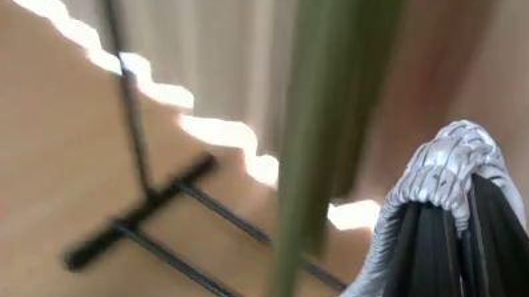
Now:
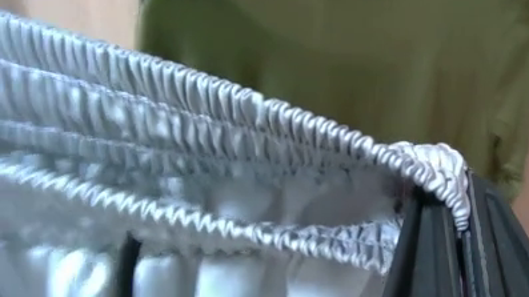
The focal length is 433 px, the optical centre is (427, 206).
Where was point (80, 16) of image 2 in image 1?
out of view
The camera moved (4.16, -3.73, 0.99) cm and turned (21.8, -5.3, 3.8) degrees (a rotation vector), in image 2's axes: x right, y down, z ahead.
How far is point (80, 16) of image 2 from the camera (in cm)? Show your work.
In image 1: out of view, so can't triangulate
Depth ≈ 80.8 cm
